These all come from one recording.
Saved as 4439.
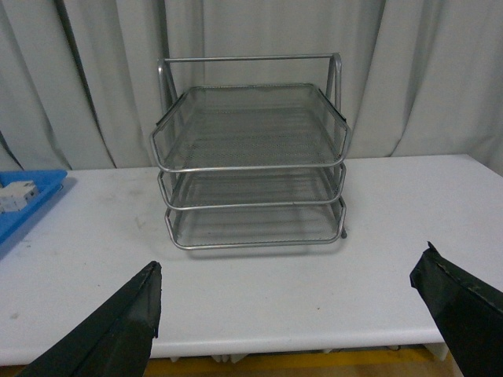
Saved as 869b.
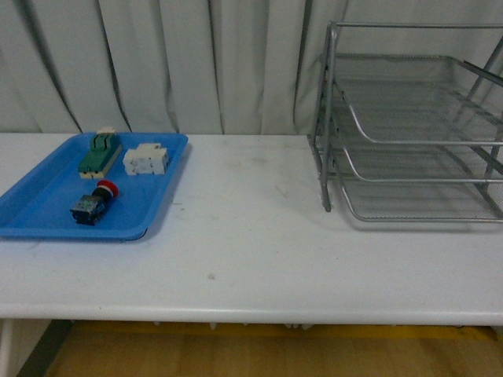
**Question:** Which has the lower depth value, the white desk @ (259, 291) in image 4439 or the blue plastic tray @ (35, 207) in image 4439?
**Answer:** white desk

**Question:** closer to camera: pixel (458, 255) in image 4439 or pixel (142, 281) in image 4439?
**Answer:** pixel (142, 281) in image 4439

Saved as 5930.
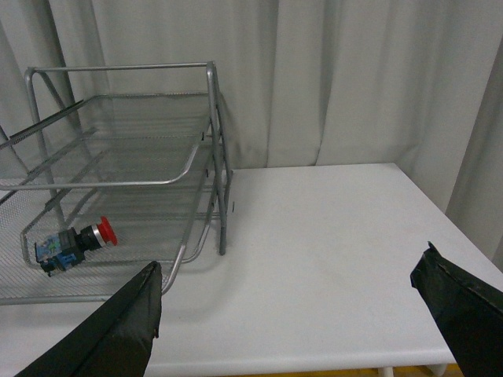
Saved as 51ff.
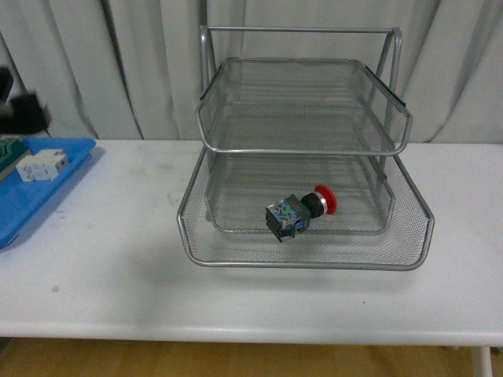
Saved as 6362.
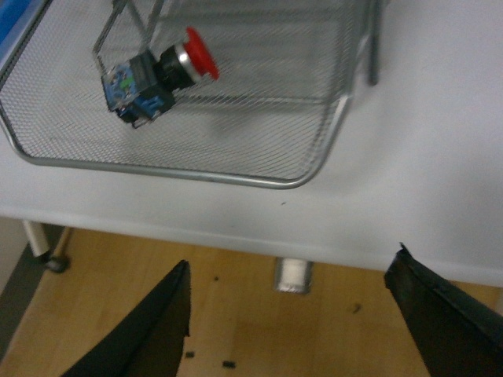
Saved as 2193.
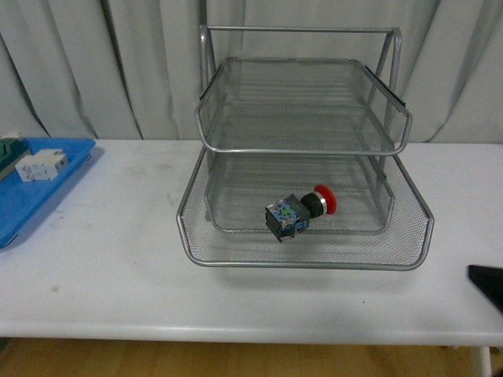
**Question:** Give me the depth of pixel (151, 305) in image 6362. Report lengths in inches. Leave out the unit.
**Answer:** 3.1

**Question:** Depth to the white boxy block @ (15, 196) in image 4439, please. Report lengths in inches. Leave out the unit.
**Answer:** 22.5

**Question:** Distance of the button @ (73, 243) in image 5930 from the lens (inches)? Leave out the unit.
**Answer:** 13.6

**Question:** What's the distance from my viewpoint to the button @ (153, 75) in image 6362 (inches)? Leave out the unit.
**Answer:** 8.5

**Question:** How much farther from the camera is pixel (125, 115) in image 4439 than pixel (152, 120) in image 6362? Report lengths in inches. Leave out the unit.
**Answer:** 16.8

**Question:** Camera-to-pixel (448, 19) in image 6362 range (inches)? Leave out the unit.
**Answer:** 13.1

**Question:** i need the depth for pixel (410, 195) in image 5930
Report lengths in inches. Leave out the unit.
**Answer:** 24.9

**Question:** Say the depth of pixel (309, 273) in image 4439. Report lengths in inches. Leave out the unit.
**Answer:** 18.1

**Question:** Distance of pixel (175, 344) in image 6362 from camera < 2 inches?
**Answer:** no

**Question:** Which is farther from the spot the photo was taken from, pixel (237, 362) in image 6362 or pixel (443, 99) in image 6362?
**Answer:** pixel (237, 362) in image 6362

